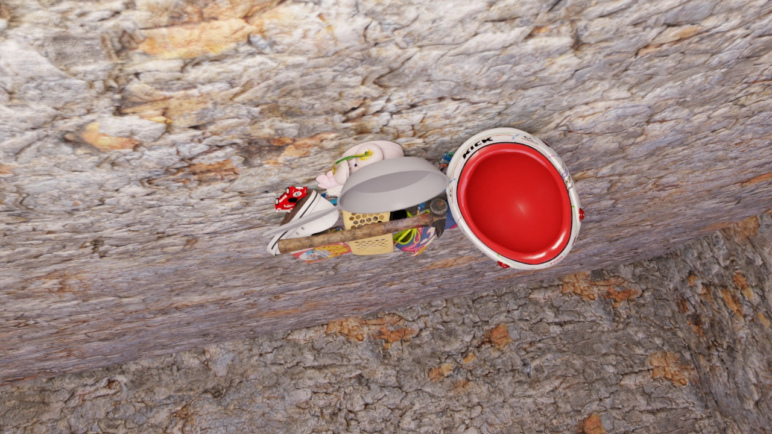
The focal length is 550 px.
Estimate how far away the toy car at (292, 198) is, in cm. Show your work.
Edge pixels: (276, 211), (302, 186)
Actual size ≈ 7.3 cm
Size in the image = √((302 − 276)² + (211 − 186)²) = 36 px
Distance from the camera = focal length × actual size / size in the image = 550 × 7.3 / 36 = 111.5 cm
